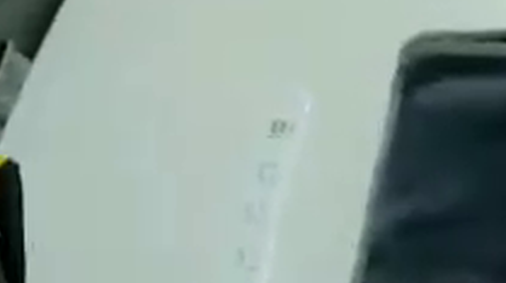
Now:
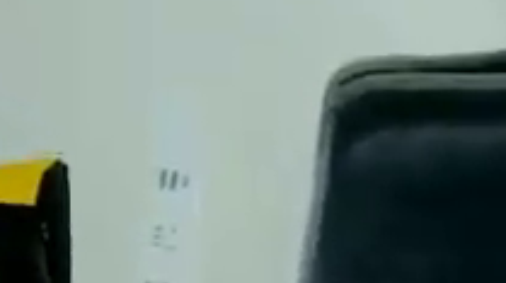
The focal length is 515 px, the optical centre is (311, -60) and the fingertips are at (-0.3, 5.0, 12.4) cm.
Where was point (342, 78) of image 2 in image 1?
[412, 43]
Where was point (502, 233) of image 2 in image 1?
out of view
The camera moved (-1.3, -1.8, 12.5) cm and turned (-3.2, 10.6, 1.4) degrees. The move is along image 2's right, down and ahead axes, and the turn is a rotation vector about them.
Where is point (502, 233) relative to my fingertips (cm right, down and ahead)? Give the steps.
In image 1: out of view, so can't triangulate
Depth by eye ≈ 21.1 cm
Right of the camera ≈ 9.4 cm
Down from the camera ≈ 14.4 cm
Offset = (right, down, depth) - fingertips = (9.4, 14.4, 21.1) - (-0.3, 5.0, 12.4) = (9.7, 9.4, 8.7) cm
Between the fingers? no
